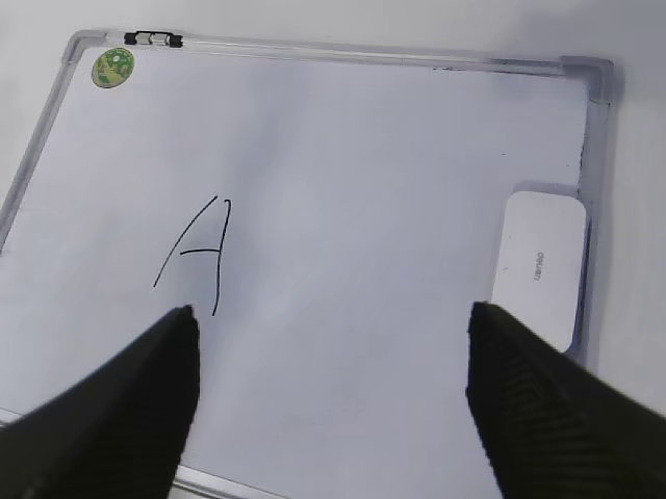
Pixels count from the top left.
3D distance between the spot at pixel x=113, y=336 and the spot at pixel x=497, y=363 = 19 in
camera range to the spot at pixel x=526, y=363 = 4 in
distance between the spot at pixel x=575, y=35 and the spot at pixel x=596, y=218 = 7 in
